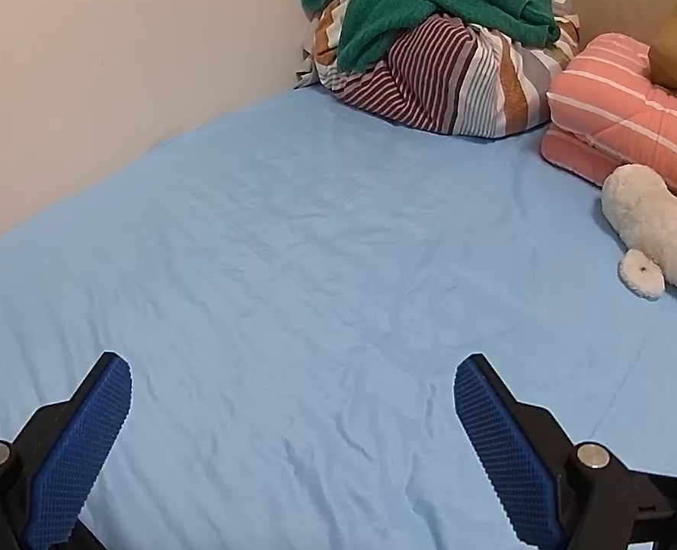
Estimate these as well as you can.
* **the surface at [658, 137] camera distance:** 0.59 meters
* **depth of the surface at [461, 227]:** 0.69 meters
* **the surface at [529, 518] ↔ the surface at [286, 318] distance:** 0.51 meters
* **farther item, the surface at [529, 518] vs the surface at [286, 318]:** The surface at [286, 318]
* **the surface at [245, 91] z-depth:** 1.03 meters
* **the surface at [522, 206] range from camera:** 0.72 meters
